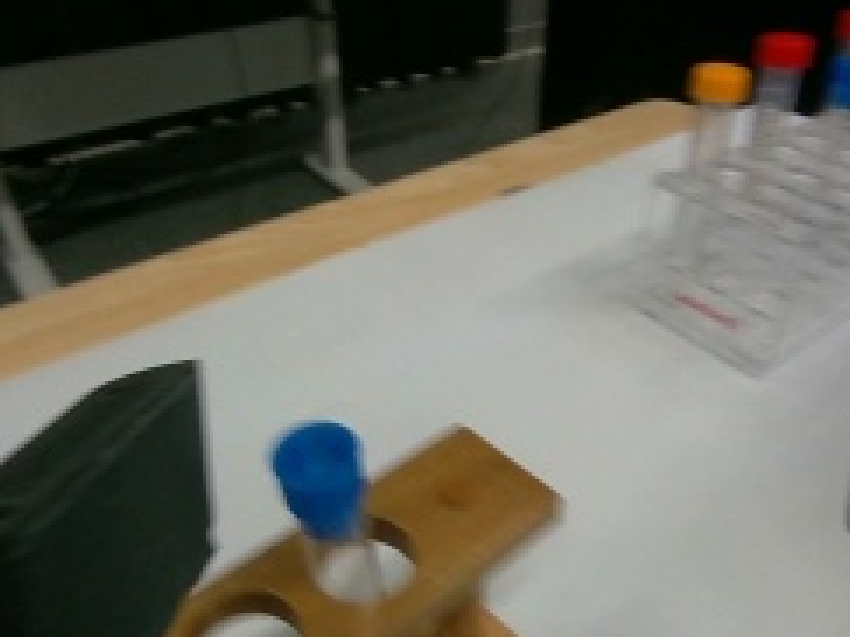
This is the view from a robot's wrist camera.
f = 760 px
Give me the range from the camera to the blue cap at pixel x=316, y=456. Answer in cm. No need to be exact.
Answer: About 14 cm.
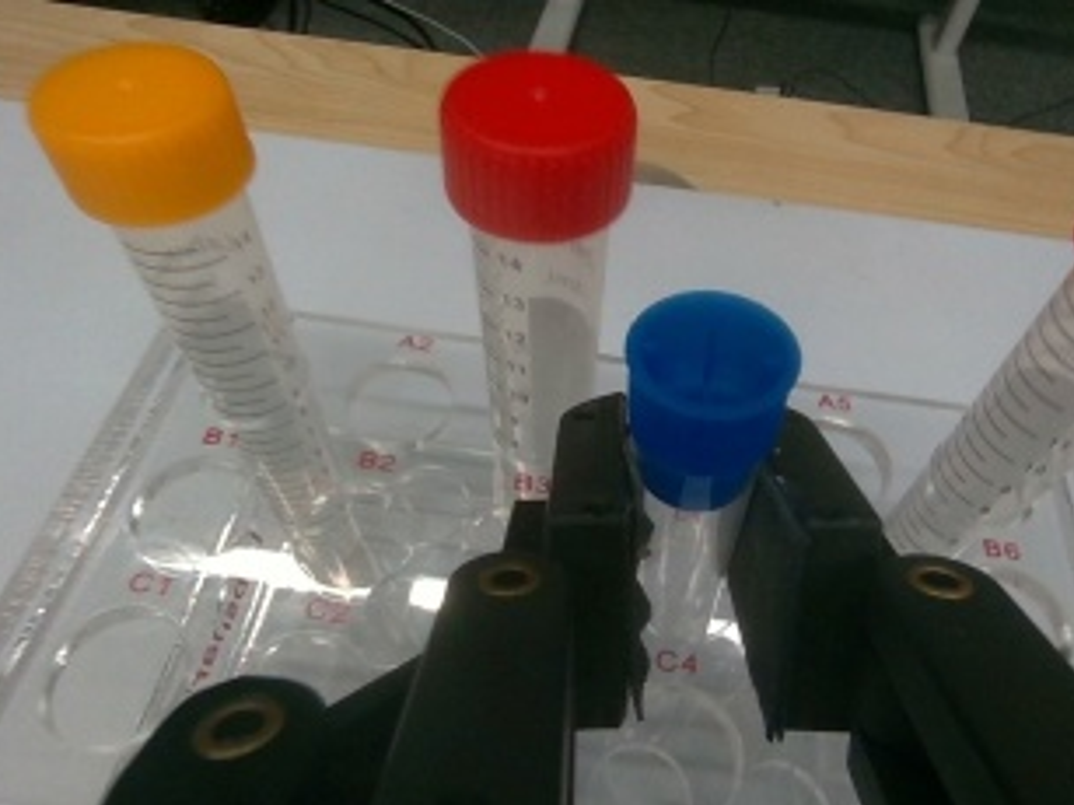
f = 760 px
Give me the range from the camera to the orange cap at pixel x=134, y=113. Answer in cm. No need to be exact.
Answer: About 8 cm.
